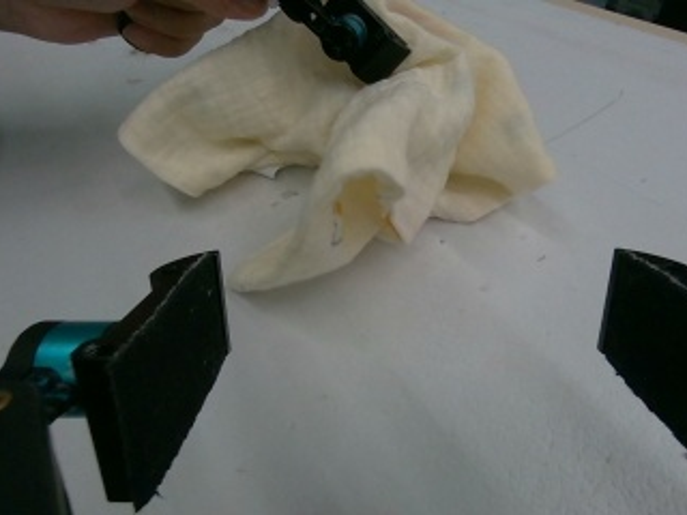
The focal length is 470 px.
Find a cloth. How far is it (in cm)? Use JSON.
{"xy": [372, 138], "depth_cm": 16.3}
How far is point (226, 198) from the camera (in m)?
0.240
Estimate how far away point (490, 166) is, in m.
0.214
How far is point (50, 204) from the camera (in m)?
0.242
